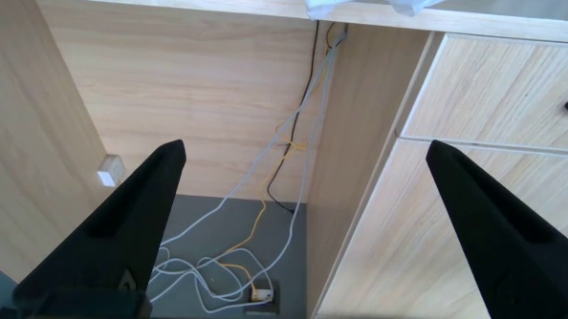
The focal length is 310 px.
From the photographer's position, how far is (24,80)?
760 millimetres

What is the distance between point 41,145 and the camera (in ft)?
2.701

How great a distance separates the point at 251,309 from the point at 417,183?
2.579 feet

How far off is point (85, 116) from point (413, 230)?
973 mm

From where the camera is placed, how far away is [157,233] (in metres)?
0.100

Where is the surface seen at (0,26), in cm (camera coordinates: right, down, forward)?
(-60.1, -28.4, 69.2)

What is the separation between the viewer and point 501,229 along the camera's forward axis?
0.277 feet

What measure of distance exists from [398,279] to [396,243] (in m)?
0.145

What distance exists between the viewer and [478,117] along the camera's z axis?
33.0cm

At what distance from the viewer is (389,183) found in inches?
16.38

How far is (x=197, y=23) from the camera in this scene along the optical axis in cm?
78.8

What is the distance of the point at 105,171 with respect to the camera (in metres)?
1.072

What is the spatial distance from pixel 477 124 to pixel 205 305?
95.0 centimetres

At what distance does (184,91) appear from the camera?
928mm

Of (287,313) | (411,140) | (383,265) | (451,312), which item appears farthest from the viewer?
(287,313)

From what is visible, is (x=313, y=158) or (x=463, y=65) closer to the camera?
(x=463, y=65)

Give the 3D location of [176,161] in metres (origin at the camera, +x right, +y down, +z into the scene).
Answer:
(-0.039, 0.001, 0.117)

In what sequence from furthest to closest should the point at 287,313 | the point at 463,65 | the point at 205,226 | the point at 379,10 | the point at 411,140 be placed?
1. the point at 205,226
2. the point at 287,313
3. the point at 411,140
4. the point at 463,65
5. the point at 379,10

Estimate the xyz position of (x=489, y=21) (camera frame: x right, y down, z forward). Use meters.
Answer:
(0.167, -0.113, 0.261)

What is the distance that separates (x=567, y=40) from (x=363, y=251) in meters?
0.395

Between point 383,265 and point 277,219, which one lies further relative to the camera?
point 277,219

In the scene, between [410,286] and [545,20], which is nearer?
[545,20]

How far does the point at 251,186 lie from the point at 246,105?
1.200 feet
